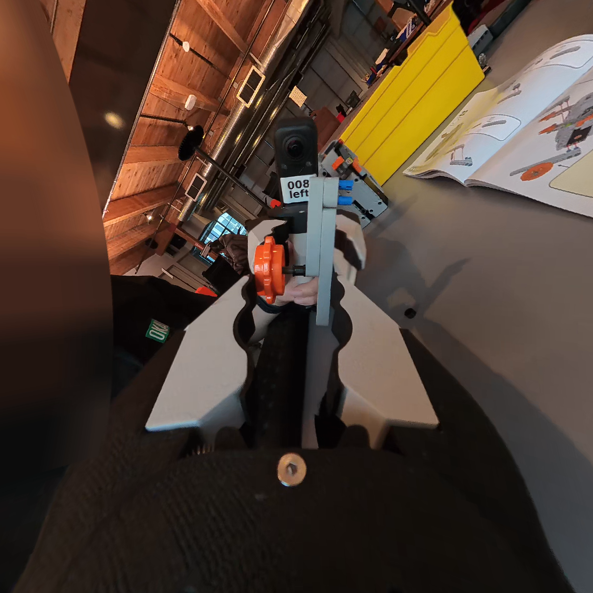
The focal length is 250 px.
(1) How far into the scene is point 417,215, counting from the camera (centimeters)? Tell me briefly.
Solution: 27.5cm or so.
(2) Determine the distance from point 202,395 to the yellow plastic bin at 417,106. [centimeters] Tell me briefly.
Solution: Best guess: 48.6cm.
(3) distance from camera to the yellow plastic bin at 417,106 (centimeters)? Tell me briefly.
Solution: Roughly 37.5cm.
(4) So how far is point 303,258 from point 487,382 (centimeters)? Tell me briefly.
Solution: Roughly 18.8cm.
